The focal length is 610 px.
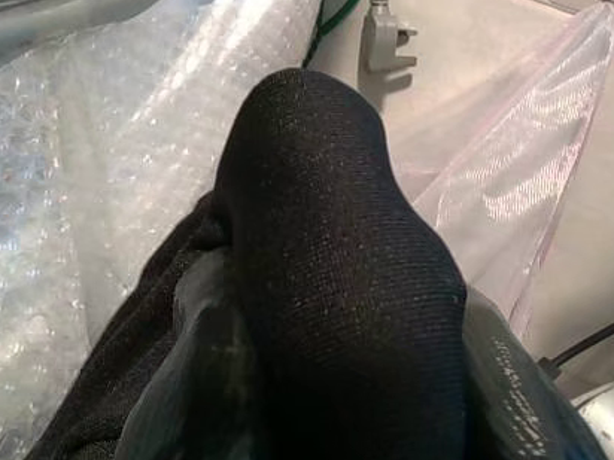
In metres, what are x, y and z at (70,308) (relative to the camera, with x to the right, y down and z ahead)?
(-0.081, 0.027, 0.203)

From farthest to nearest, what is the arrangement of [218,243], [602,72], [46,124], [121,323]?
[602,72] → [46,124] → [121,323] → [218,243]

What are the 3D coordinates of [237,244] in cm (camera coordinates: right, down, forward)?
(-0.9, 0.2, 7.6)

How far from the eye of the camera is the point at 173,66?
246mm

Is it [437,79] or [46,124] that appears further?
[437,79]

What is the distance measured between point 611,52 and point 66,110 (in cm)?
40.5

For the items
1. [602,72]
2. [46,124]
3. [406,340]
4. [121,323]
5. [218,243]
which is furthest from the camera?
[602,72]

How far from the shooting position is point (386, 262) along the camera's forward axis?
6.6cm

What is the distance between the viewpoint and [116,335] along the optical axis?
0.11 meters

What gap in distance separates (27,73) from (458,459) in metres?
0.16

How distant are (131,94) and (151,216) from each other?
0.05 metres

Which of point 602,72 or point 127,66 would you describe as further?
point 602,72

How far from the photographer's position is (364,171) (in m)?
0.07

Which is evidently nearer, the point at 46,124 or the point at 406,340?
the point at 406,340

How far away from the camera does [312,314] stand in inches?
2.51

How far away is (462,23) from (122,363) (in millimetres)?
458

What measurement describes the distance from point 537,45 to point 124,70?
358 millimetres

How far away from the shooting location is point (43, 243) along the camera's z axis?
186mm

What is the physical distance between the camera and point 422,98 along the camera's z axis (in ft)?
1.74

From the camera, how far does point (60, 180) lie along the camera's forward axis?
187 mm

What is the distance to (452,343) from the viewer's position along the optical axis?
65 mm

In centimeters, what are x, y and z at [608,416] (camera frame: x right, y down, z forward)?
(15.2, 9.4, 31.5)

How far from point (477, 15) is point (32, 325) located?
1.387 feet
